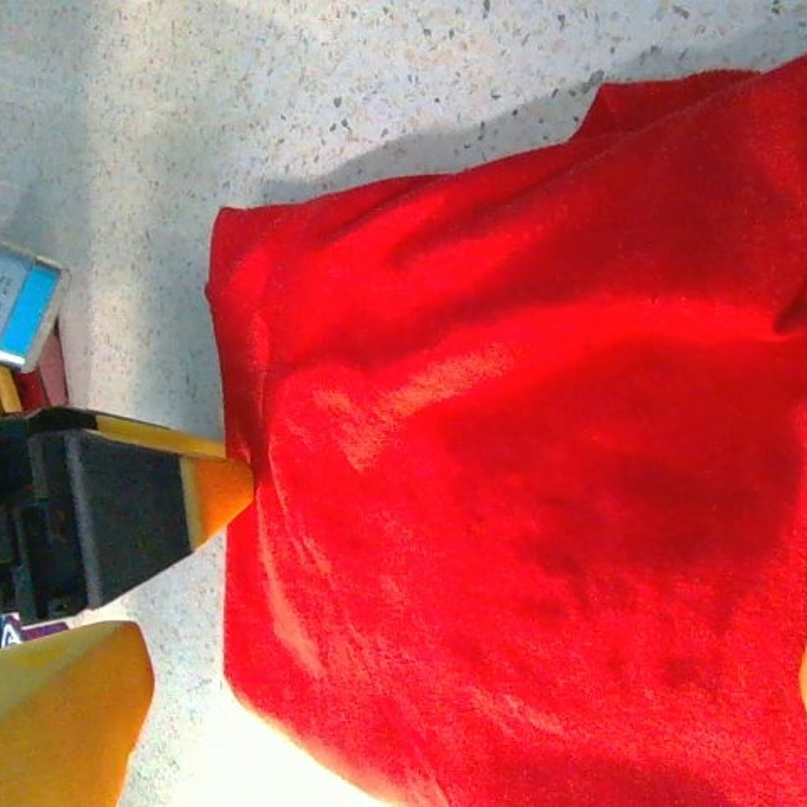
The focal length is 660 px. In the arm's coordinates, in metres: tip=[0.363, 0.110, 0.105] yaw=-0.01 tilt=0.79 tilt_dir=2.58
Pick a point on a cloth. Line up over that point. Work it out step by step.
Cloth: at (562, 437)
Spot straight below the gripper: (703, 531)
Error right in the image ≈ -0.034 m
Error up in the image ≈ 0.021 m
Image right, in the arm's axes = (cos(yaw), sin(yaw)) = (cos(-0.01), sin(-0.01)) = (1.000, -0.010)
Image up, in the arm's axes = (-sin(yaw), cos(yaw)) = (0.010, 1.000)
Move = error right × image right + error up × image up = -0.034 × (1.000, -0.010) + 0.021 × (0.010, 1.000) = (-0.034, 0.021) m
Goal = tip + move = (0.363, 0.110) + (-0.034, 0.021) = (0.329, 0.131) m
Distance to move = √((-0.034)² + 0.021²) = 0.040 m
Lined up already (within 0.02 m)? 0.040 ≥ 0.02, so no
